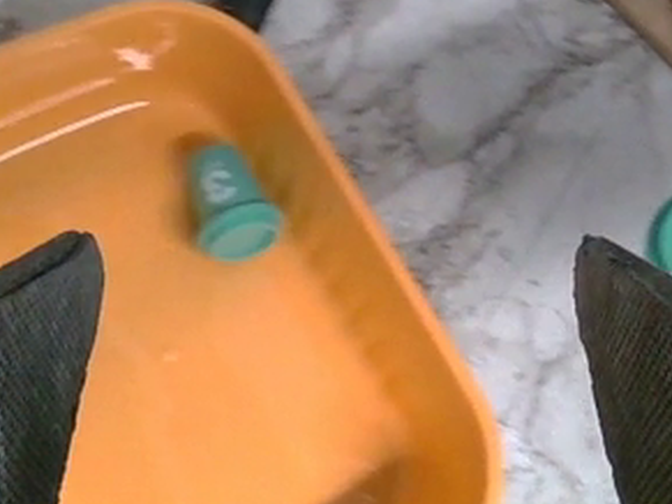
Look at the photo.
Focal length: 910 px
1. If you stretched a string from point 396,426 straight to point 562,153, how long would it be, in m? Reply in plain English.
The vector from point 396,426 to point 562,153 has a length of 0.166 meters.
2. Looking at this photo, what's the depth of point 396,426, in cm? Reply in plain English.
The z-distance from the camera to point 396,426 is 38.6 centimeters.
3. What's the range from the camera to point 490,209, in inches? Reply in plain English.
Looking through the camera, point 490,209 is about 17.2 inches away.
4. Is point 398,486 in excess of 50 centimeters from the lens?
no
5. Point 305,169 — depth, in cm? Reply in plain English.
Point 305,169 appears at a camera distance of 36.2 centimeters.
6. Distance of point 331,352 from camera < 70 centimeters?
yes
